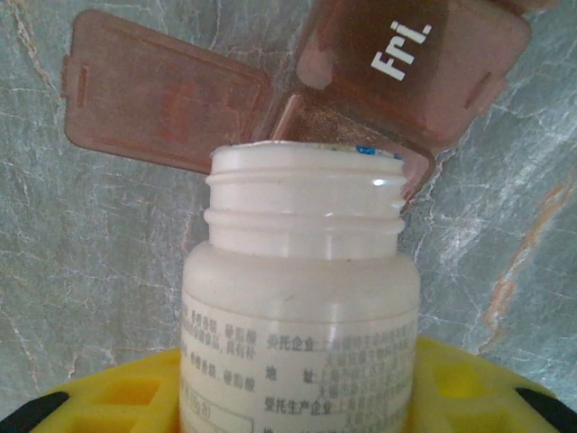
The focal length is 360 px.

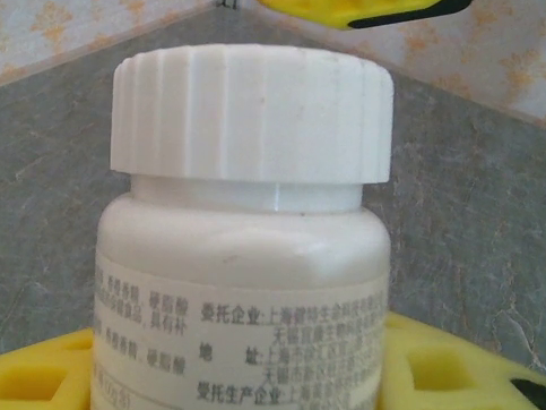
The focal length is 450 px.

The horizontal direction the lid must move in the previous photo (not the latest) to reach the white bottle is right.
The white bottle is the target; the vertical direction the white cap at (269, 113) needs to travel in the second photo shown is down.
